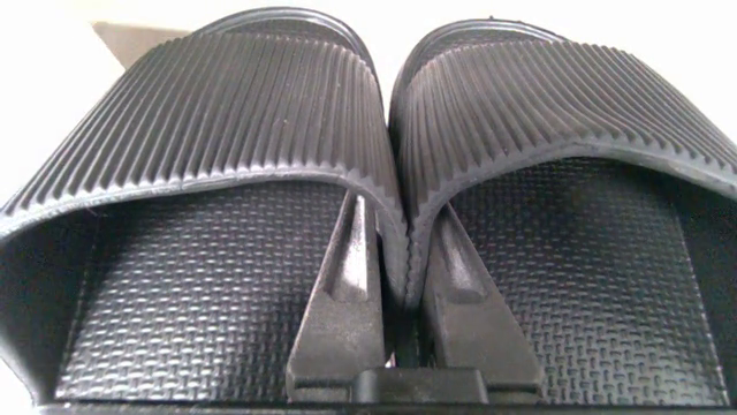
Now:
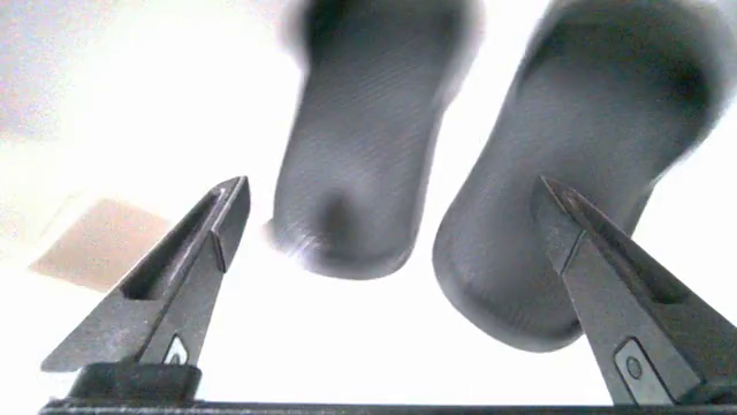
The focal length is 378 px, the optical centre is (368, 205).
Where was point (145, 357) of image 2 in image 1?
on the gripper
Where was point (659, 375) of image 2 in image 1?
on the gripper
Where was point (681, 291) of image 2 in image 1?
on the gripper
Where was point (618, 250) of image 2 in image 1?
on the gripper
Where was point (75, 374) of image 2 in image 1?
on the gripper
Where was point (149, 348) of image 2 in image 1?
on the gripper
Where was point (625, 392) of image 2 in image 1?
on the gripper
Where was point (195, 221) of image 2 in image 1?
on the gripper
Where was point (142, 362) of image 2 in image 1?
on the gripper
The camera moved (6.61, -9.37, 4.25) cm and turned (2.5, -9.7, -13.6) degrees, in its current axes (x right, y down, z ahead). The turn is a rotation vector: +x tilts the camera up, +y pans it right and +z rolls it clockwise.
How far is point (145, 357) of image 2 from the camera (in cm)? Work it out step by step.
Same point in image 1: it moves with the camera, so can't triangulate
Estimated depth ≈ 6.7 cm
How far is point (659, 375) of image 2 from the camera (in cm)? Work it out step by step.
Same point in image 1: it moves with the camera, so can't triangulate
Estimated depth ≈ 7.3 cm
